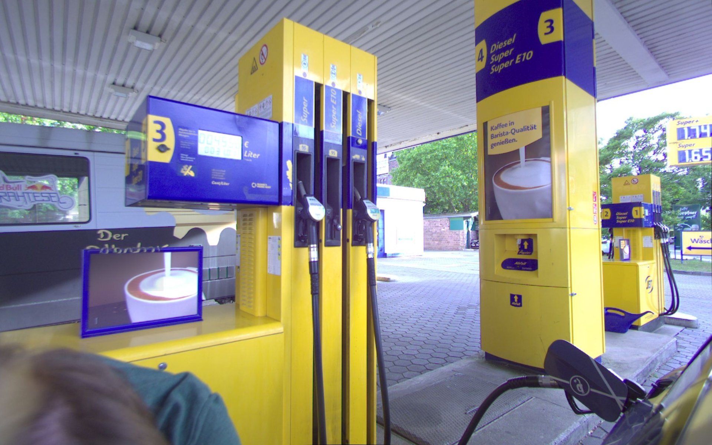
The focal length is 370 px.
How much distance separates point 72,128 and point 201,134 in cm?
437

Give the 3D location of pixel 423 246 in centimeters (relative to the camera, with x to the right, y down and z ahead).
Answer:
(500, 188, 2561)

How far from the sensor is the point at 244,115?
1.54 m

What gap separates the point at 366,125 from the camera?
6.65 feet

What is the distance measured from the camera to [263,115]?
1.35 meters

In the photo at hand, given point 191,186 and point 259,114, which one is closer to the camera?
point 191,186

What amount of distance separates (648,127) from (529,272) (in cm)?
1457

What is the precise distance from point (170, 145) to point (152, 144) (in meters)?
0.10

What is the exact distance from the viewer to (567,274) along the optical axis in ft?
47.4

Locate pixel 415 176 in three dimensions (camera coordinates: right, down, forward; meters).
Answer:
(7.00, -4.36, 40.02)

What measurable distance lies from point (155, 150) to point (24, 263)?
393cm

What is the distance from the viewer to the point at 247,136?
1401 millimetres

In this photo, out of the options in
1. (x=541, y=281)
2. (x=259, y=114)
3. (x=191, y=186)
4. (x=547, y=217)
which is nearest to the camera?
(x=191, y=186)

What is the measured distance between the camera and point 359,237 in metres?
11.1

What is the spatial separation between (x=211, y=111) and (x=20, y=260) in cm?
415

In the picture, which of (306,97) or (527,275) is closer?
(306,97)

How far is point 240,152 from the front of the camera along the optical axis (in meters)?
1.32

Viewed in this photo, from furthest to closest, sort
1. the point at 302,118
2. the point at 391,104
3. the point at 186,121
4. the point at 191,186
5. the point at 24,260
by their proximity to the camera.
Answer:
1. the point at 24,260
2. the point at 391,104
3. the point at 302,118
4. the point at 191,186
5. the point at 186,121

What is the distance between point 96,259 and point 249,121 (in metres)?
3.97

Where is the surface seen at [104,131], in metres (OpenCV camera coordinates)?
(-3.11, -1.05, 4.64)

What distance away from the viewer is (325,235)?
20462 mm

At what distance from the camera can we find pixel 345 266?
34.4 ft

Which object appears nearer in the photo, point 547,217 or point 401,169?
point 547,217
